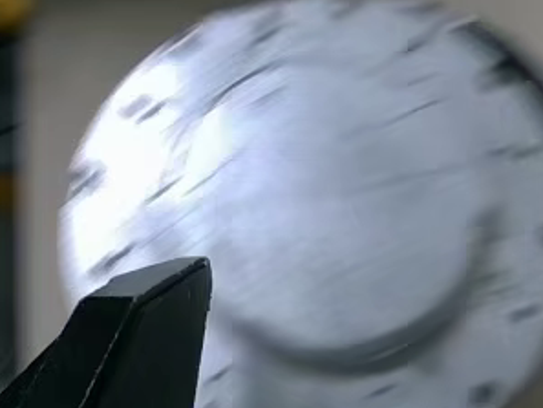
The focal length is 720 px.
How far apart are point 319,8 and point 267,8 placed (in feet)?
0.034

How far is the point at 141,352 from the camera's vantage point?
0.247 feet

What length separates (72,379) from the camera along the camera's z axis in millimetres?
69

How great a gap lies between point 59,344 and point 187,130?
0.235ft

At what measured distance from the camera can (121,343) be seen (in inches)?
2.87

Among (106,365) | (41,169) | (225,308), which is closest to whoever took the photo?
(106,365)

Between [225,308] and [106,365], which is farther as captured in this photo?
[225,308]

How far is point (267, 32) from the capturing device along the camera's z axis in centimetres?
14.4

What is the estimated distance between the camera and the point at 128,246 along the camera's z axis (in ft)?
0.448

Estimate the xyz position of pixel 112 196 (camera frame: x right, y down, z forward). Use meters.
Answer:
(-0.030, -0.001, 0.141)

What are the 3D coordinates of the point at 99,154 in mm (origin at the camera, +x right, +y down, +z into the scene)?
(-33, -9, 145)

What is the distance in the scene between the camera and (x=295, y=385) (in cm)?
12.6

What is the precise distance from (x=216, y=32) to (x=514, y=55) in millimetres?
61

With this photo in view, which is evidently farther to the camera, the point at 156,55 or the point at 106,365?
the point at 156,55

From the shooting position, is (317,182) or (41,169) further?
(41,169)

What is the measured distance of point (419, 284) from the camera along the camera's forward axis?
0.123 meters

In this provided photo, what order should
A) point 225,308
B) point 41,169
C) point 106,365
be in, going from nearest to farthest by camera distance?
point 106,365, point 225,308, point 41,169

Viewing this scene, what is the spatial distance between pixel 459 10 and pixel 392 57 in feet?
0.177

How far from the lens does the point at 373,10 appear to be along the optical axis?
5.69 inches

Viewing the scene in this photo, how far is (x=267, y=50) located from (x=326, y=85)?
0.048 ft

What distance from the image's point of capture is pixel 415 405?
4.80 inches

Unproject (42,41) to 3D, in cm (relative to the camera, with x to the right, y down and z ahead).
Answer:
(-5.8, -4.2, 19.1)

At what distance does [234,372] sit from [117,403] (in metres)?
0.062
